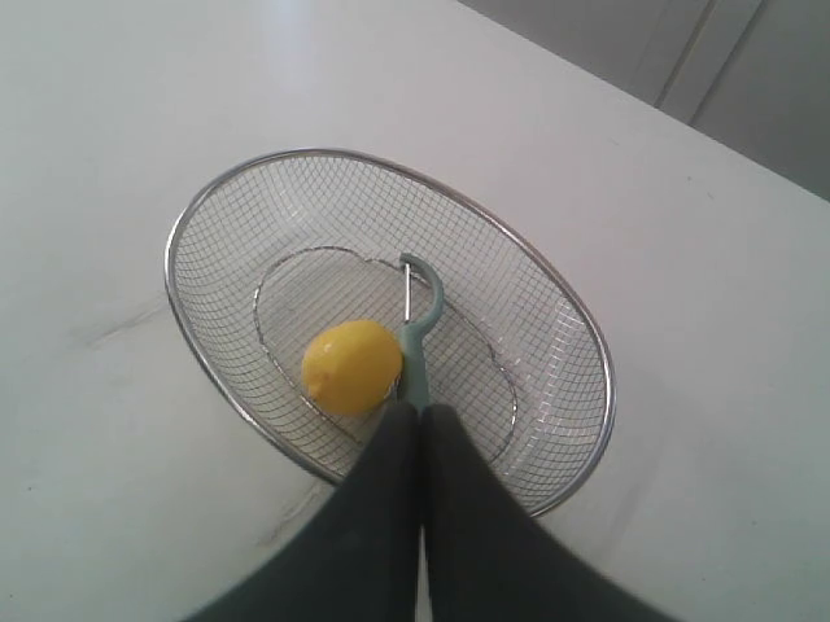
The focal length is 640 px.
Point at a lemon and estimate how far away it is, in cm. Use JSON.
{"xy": [353, 362], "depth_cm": 39.0}
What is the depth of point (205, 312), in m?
0.450
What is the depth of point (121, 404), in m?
0.418
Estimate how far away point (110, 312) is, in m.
0.456
